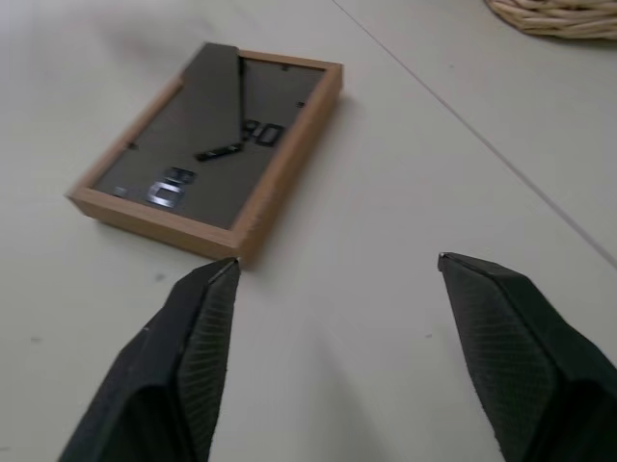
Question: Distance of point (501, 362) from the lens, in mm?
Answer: 71

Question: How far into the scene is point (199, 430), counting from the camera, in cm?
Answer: 6.5

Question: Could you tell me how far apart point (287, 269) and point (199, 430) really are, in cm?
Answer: 12.8

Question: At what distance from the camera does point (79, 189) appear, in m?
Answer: 0.211

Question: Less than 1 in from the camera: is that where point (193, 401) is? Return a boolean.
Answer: false

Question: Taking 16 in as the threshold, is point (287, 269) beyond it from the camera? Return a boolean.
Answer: false

